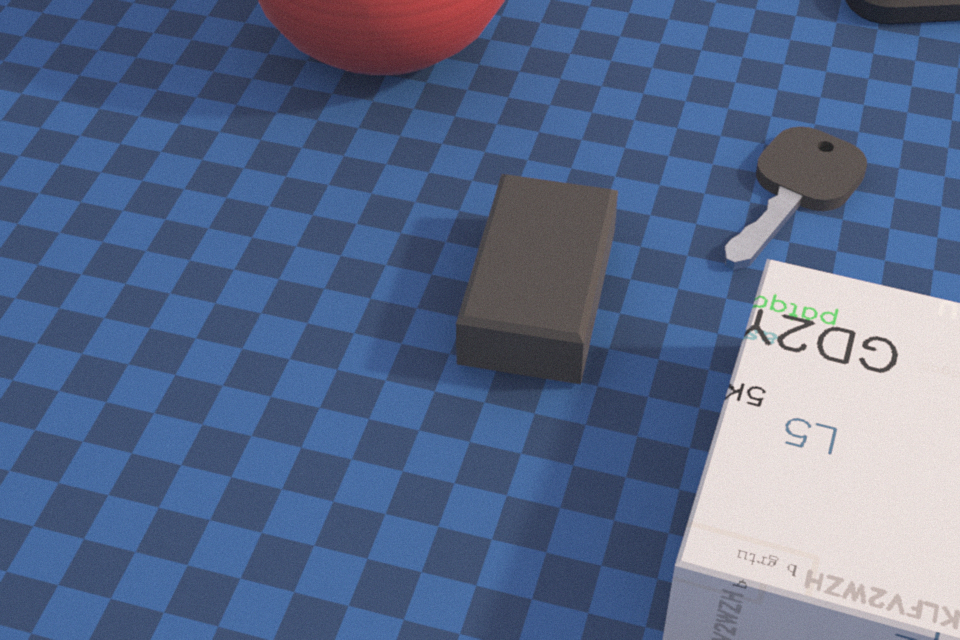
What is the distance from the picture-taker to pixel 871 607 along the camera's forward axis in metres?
0.25

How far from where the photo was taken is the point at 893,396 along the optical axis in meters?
0.28

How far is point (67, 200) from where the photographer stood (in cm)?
35.2

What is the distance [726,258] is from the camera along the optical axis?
1.099ft

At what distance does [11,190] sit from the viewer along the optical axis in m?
0.35

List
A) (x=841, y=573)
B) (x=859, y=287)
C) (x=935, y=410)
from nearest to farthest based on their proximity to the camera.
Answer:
(x=841, y=573) < (x=935, y=410) < (x=859, y=287)

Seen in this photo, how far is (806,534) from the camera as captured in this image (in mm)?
257

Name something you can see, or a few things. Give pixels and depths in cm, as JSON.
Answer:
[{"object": "block", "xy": [537, 279], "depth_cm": 31.3}]

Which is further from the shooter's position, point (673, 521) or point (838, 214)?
point (838, 214)

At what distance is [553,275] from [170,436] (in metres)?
0.09

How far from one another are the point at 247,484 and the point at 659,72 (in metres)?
0.16

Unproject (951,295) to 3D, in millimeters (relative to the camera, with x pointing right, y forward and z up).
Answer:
(103, 331, 5)

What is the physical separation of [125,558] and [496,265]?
9.5 cm

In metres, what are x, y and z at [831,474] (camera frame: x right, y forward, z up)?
(0.061, 0.265, -0.027)

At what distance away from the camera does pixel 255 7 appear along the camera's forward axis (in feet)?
1.32

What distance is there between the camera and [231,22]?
0.40m

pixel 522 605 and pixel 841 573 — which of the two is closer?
pixel 841 573
